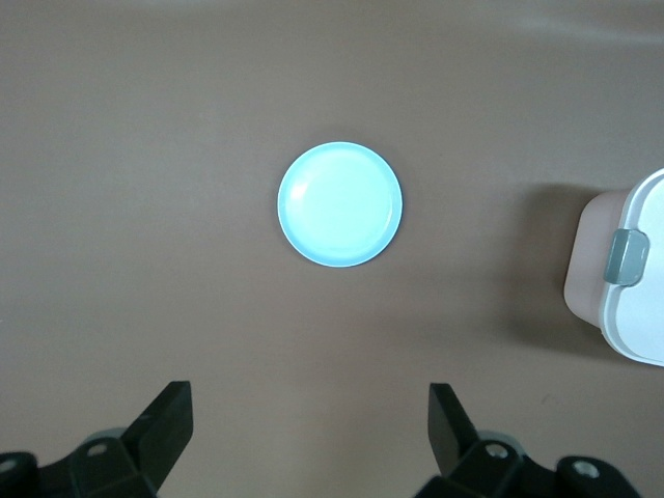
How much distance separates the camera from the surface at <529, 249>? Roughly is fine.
620 millimeters
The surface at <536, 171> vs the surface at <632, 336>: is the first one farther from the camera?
yep
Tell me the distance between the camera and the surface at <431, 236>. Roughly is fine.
622 millimeters
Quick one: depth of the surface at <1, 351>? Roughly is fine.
653 millimeters
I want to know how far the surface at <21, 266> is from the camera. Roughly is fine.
640 millimeters
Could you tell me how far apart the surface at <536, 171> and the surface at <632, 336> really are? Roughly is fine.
267 millimeters
